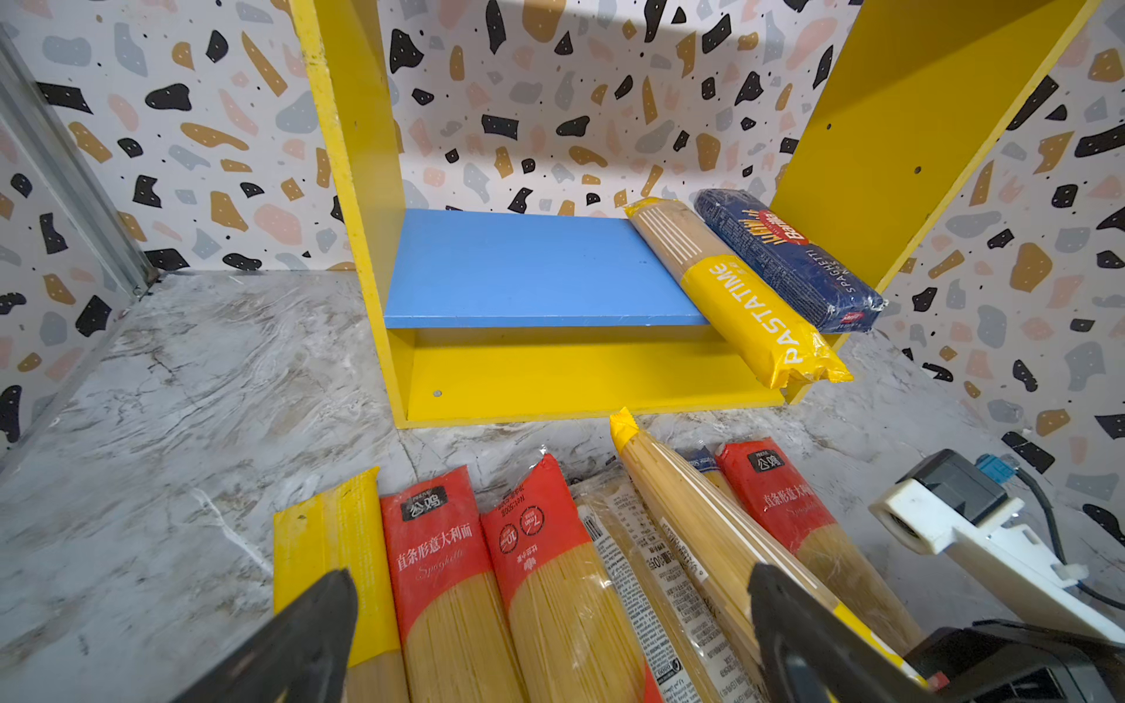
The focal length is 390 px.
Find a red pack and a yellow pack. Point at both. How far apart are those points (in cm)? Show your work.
Red pack: at (431, 518), depth ≈ 33.7 cm
Yellow pack: at (783, 347), depth ≈ 32.2 cm
Difference across the image ≈ 32.2 cm
Depth difference = 33.7 − 32.2 = 1.5 cm
Total distance = √(difference across the image² + depth difference²) = √(32.2² + 1.5²) = 32.2 cm
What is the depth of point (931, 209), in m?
0.358
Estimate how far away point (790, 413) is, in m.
0.521
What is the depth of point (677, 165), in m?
0.660
